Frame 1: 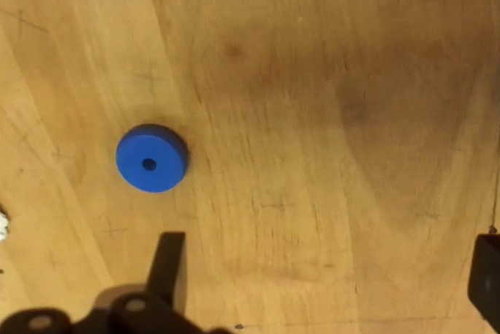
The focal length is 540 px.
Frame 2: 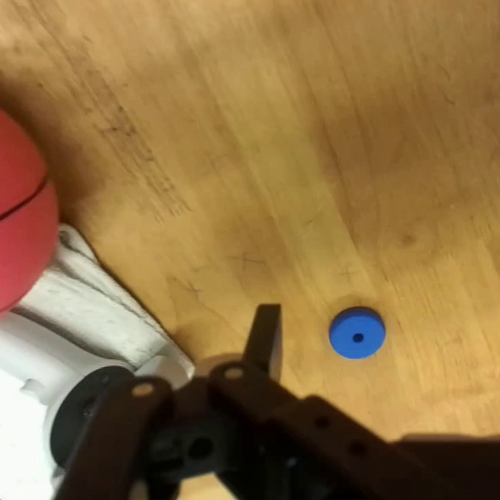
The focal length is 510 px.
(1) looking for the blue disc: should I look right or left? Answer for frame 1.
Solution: Left.
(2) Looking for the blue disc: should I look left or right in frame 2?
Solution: Right.
